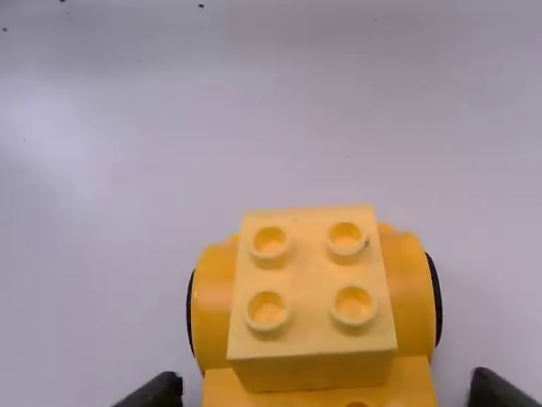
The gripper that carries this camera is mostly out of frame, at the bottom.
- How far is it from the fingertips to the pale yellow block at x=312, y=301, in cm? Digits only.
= 3.0
